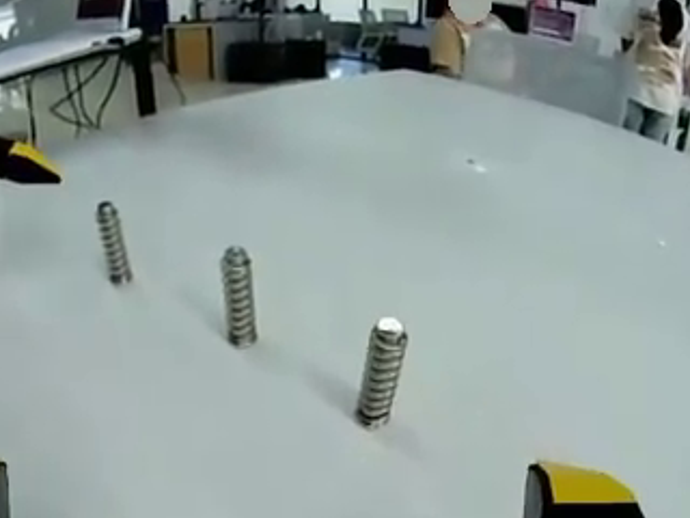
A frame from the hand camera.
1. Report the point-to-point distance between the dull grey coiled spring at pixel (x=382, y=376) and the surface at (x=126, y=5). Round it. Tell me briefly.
59 centimetres or so.
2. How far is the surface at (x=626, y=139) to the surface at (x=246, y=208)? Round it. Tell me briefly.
Close to 89 centimetres.
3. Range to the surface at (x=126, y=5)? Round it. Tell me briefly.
50 centimetres.
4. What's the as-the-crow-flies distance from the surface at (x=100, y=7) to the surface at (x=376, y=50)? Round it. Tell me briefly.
Approximately 502 centimetres.
